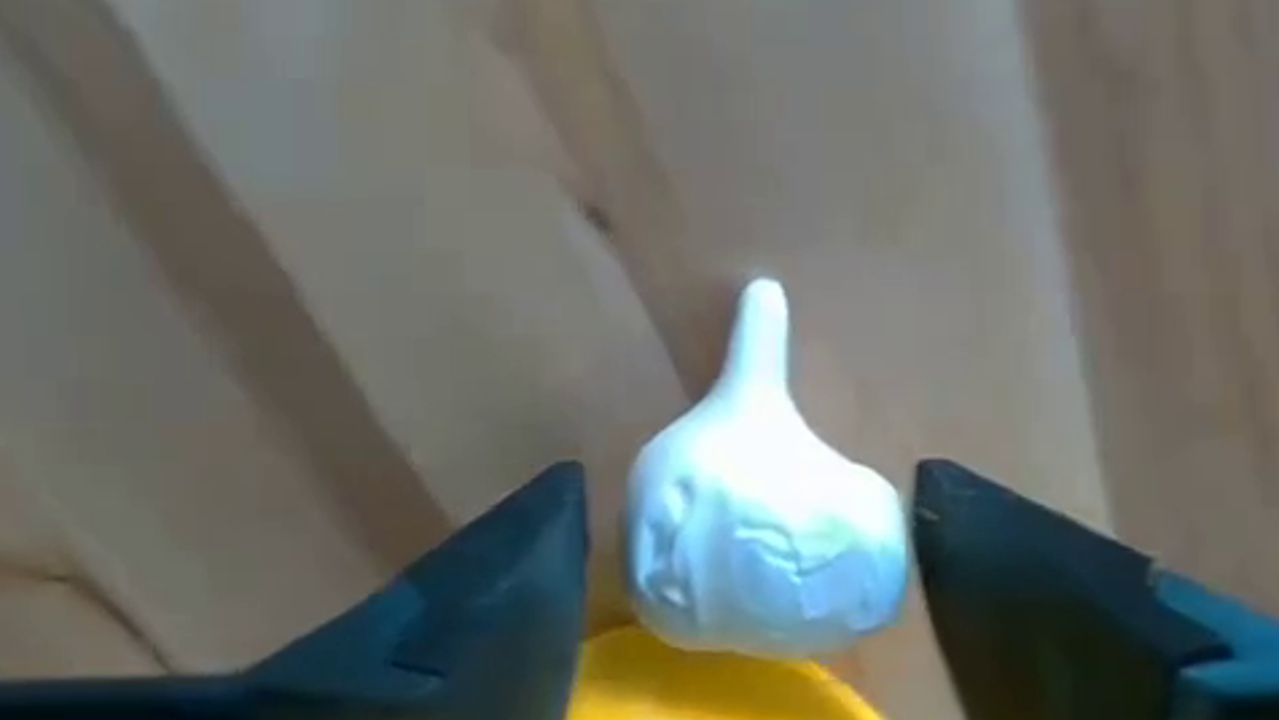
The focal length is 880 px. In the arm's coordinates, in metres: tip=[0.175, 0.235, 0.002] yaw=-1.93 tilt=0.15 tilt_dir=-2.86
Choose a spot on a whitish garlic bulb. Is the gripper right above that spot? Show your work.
Whitish garlic bulb: pixel (764, 522)
Going straight down, the gripper lands at: (768, 500)
Error right in the picture ≈ -0.003 m
Error up in the picture ≈ 0.012 m (measured in the arm's xy plane; from this camera angle, the point appears below the landing spot)
Picture right, in the arm's axes = (cos(yaw), sin(yaw)) = (cos(-1.93), sin(-1.93)) = (-0.352, -0.936)
Picture up, in the arm's axes = (-sin(yaw), cos(yaw)) = (0.936, -0.352)
Move = error right · picture right + error up · picture up = -0.003 · (-0.352, -0.936) + 0.012 · (0.936, -0.352) = (0.012, -0.001) m
Target = tip + move = (0.175, 0.235) + (0.012, -0.001) = (0.187, 0.234) m
Distance to move = √(0.012² + (-0.001)²) = 0.012 m
Lined up (within 0.02 m)? 0.012 < 0.02, so yes
